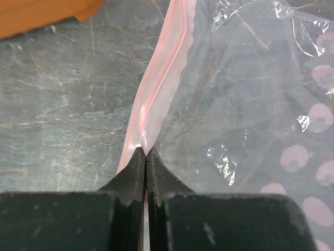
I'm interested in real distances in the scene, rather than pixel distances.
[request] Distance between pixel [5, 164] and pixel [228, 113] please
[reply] Around 0.238 meters.
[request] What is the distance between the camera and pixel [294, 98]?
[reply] Around 0.257 meters.
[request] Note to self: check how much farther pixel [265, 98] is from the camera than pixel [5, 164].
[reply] Around 0.036 meters.
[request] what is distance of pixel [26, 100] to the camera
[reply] Around 0.228 meters.
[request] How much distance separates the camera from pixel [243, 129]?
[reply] Around 0.247 meters.
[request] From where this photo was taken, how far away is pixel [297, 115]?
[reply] Around 0.255 meters.
